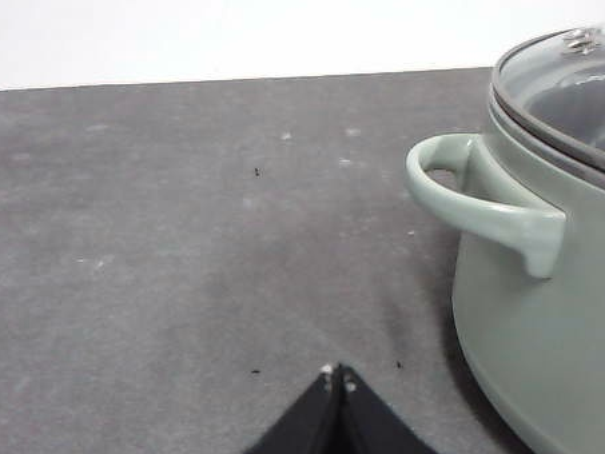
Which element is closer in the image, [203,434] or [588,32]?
[203,434]

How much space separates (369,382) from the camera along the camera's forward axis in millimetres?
292

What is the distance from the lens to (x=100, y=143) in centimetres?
57.4

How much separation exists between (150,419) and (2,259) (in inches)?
7.36

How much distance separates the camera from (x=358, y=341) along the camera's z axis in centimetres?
31.8

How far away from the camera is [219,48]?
0.724m

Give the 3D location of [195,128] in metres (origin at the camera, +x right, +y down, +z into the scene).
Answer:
(-0.102, -0.094, 0.598)

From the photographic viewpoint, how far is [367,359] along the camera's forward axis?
0.305m

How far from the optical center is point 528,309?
0.209 meters

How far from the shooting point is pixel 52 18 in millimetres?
693

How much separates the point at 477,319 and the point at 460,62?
1.902 ft

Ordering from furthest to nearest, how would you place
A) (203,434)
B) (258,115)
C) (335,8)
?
(335,8) → (258,115) → (203,434)

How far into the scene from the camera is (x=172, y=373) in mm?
302

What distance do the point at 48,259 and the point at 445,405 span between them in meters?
0.267

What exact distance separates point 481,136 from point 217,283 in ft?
0.630

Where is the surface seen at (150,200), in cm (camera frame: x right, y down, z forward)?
(-11.4, -1.9, 46.8)

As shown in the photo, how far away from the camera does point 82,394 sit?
11.53 inches

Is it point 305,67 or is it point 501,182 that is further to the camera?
point 305,67

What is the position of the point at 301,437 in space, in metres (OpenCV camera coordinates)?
(0.000, 0.034, 0.095)

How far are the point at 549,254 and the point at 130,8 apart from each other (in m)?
0.624

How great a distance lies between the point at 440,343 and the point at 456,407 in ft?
0.149

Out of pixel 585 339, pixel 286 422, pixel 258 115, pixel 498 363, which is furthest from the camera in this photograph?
pixel 258 115

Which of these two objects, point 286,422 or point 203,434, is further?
point 203,434
